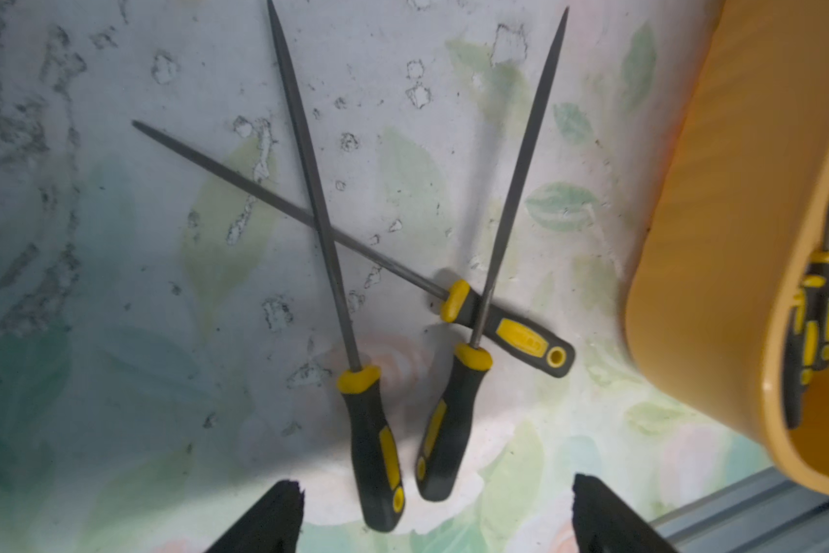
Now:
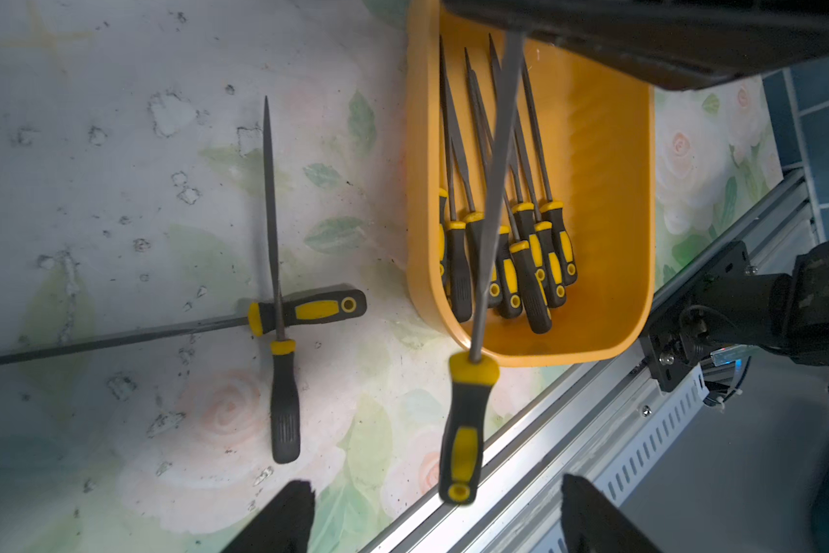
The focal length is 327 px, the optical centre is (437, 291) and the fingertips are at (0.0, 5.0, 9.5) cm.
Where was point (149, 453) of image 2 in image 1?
[281, 406]
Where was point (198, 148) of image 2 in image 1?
[447, 37]
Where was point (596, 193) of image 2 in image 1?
out of view
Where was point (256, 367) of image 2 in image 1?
[424, 346]
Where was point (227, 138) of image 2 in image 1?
[483, 33]
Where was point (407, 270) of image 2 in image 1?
[632, 283]
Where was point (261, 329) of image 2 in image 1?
[454, 316]
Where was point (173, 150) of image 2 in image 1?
[419, 29]
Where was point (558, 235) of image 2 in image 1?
[827, 301]
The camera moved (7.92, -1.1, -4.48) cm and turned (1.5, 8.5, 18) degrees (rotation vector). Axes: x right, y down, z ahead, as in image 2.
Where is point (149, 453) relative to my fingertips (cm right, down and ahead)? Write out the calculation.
Match in image 1: (281, 406)
Lens distortion: small
With the camera's turn undone = (281, 406) rotated by (-1.5, -8.5, -18) degrees = (265, 480)
Parallax in x = 265 − 149 = 116 px
Pixels from centre = 265 − 437 = -172 px
Depth = (focal length × move right − pixels from centre × move ahead) ÷ parallax = (327 × 7.92 − (-172) × (-4.48)) ÷ 116 = (2589.84 − 770.56) ÷ 116 = 1819.28 ÷ 116 = 15.7 cm
Right of the camera ≈ -13.9 cm
Down from the camera ≈ 7.3 cm
From the fingertips = (right, down, depth) − fingertips = (-13.9, 7.3, 15.7) − (0.0, 5.0, 9.5) = (-13.9, 2.3, 6.2) cm
Between the fingers? no
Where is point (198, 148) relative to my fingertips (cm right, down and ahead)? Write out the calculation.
Match in image 1: (447, 37)
Lens distortion: small
With the camera's turn undone = (447, 37) rotated by (-1.5, -8.5, -18) degrees = (321, 61)
Parallax in x = 321 − 198 = 123 px
Pixels from centre = 321 − 437 = -116 px
Depth = (focal length × move right − pixels from centre × move ahead) ÷ parallax = (327 × 7.92 − (-116) × (-4.48)) ÷ 123 = (2589.84 − 519.68) ÷ 123 = 2070.16 ÷ 123 = 16.8 cm
Right of the camera ≈ -12.3 cm
Down from the camera ≈ -6.9 cm
From the fingertips = (right, down, depth) − fingertips = (-12.3, -6.9, 16.8) − (0.0, 5.0, 9.5) = (-12.3, -11.9, 7.3) cm
Between the fingers? no
